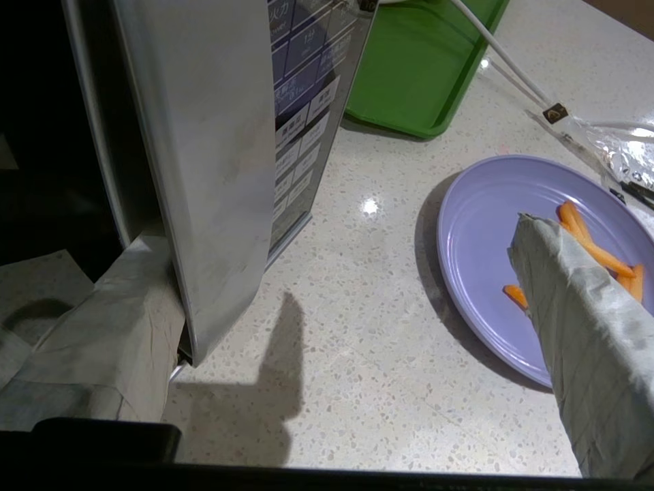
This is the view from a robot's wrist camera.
<question>Find the distance between the point at [586, 201] and the camera. Reply in plain English.</question>
<answer>Somewhere near 37.5 cm.</answer>
<question>Find the distance between the point at [443, 78] and the camera. Reply in plain English.</question>
<answer>Somewhere near 40.3 cm.</answer>
<question>Find the distance between the point at [550, 468] and the camera. Reply in plain English.</question>
<answer>Somewhere near 27.1 cm.</answer>
<question>Find the distance between the point at [251, 405] and the camera. Reply in plain English.</question>
<answer>Somewhere near 24.5 cm.</answer>
<question>Find the distance between the point at [335, 442] and the camera. Reply in plain English.</question>
<answer>Somewhere near 24.5 cm.</answer>
<question>Find the distance between the point at [352, 397] and the camera. Reply in plain English.</question>
<answer>Somewhere near 25.9 cm.</answer>
<question>In the actual world, the point at [464, 412] is how far from the point at [335, 442]? Reply in plain English.</question>
<answer>8.4 cm or so.</answer>
